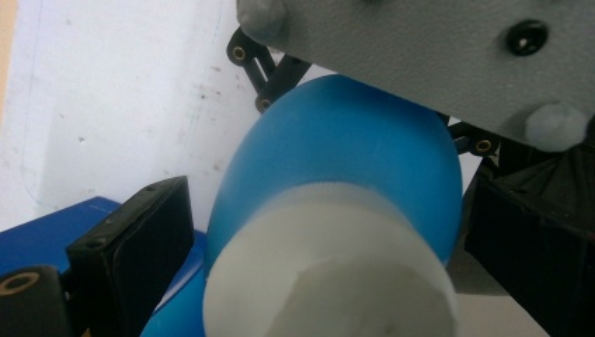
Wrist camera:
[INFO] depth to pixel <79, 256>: 6.0 cm
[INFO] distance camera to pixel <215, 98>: 31.9 cm
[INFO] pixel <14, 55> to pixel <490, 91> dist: 44.4 cm
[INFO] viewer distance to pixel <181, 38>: 30.9 cm
